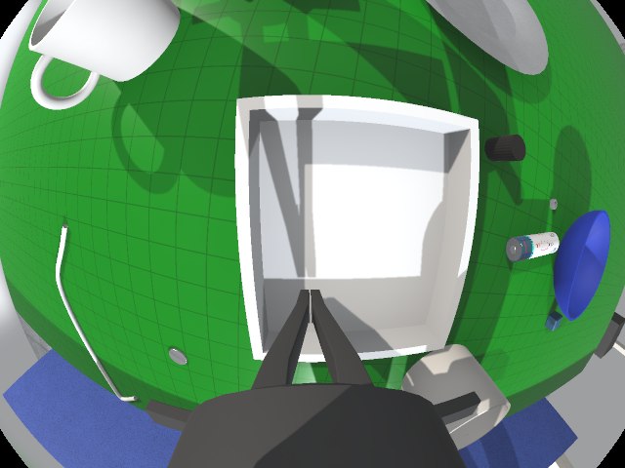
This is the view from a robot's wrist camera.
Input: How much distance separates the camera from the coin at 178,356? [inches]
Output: 6.7 inches
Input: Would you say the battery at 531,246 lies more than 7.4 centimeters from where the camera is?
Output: yes
